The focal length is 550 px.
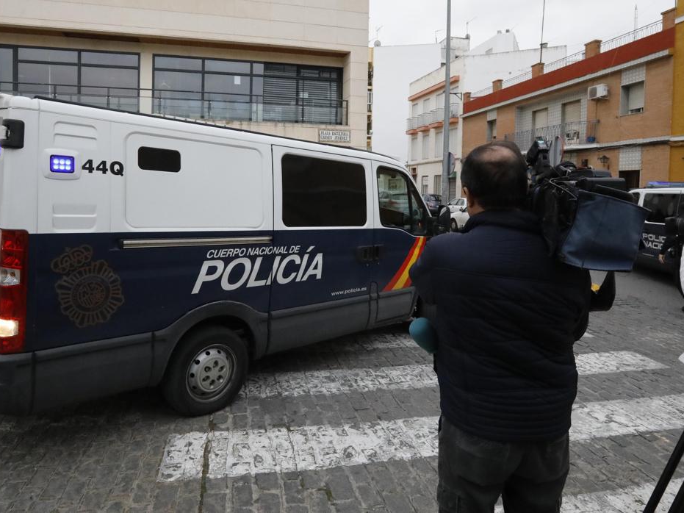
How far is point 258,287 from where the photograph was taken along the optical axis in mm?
4433

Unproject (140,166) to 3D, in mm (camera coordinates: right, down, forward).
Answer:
(-1362, -609, 3631)

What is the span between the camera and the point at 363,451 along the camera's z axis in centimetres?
373

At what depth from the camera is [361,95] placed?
21171mm

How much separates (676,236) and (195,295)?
3044 mm

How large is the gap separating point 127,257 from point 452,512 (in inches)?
102

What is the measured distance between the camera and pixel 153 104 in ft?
64.6

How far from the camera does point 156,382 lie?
12.7ft

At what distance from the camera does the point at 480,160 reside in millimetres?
1936

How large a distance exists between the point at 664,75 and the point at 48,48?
22768 mm

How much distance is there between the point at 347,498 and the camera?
10.4 feet

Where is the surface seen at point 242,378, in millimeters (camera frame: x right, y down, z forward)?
(-812, 997, 4416)

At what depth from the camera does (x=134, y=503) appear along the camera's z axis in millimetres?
3027

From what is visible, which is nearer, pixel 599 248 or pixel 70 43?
pixel 599 248

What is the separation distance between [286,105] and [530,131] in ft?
50.8

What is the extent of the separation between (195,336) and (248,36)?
18217mm

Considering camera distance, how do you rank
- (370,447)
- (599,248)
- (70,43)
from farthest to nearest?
(70,43)
(370,447)
(599,248)

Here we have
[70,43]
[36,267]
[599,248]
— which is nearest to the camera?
[599,248]

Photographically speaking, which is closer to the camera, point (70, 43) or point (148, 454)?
point (148, 454)

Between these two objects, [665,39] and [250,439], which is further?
[665,39]

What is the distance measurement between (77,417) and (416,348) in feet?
11.8

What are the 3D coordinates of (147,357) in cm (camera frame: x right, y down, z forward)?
(-136, 71, 376)

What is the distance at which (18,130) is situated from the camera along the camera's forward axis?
3113 mm
